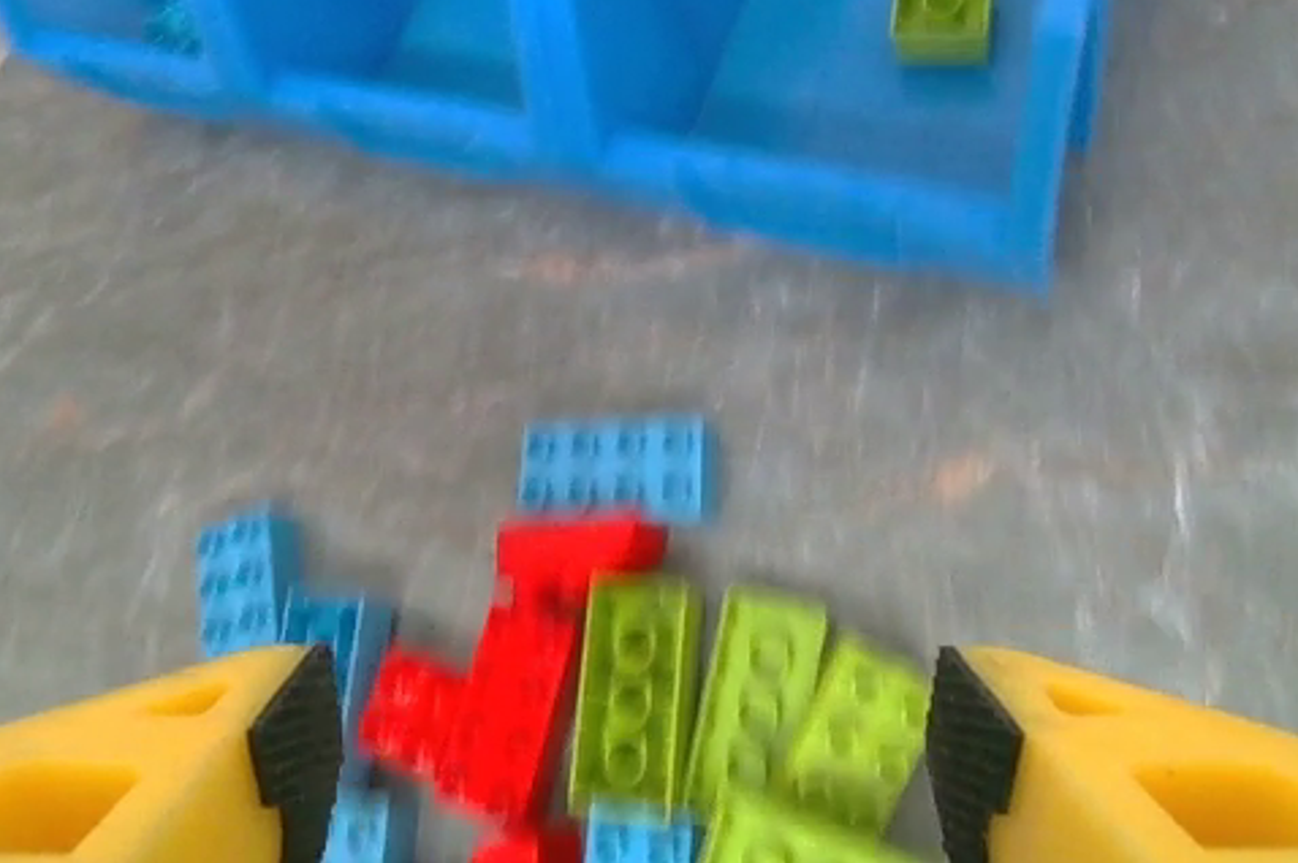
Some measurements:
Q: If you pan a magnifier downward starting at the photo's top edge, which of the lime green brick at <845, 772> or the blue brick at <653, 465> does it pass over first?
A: The blue brick.
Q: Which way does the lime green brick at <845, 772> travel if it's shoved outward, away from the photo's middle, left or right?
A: Right.
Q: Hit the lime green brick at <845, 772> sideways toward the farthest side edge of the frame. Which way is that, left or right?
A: Left.
